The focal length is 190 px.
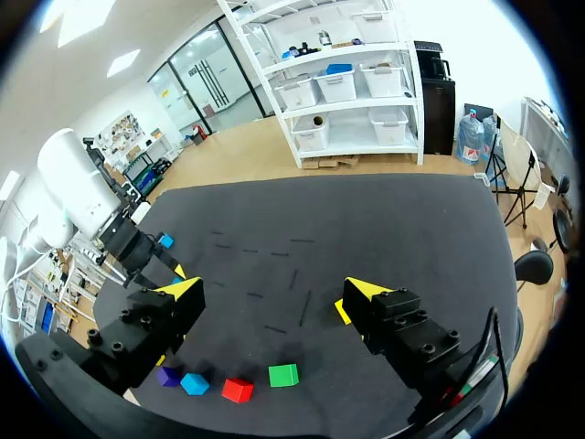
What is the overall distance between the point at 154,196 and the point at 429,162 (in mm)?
4178

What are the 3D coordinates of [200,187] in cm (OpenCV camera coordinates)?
(-29.0, -9.5, 66.2)

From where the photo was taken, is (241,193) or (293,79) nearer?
(241,193)

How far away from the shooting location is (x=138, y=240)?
0.811ft

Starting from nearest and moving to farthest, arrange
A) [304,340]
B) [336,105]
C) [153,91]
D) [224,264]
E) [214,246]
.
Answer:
[304,340] → [224,264] → [214,246] → [336,105] → [153,91]

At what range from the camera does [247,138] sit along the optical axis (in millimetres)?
3015

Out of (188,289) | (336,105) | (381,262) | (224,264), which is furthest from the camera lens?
(336,105)

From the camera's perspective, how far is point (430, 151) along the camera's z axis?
4.127ft

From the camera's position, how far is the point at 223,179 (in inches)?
91.87

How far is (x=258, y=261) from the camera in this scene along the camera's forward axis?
349mm

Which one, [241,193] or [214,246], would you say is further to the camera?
[241,193]

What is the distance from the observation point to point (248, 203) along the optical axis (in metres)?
0.479

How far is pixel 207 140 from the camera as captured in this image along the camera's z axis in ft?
13.492

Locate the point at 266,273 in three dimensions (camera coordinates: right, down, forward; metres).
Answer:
(-0.023, 0.104, 0.325)

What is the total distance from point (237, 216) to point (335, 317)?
32.5cm

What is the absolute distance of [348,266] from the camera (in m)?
0.276

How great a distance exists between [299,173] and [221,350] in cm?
168.6

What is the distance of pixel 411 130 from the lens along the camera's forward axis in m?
1.318

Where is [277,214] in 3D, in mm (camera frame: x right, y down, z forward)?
(-5, 3, 414)

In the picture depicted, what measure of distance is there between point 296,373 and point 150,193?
4309mm

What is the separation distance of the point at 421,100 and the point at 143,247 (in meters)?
1.580

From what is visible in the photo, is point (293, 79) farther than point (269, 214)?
Yes

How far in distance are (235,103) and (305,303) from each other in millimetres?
4048
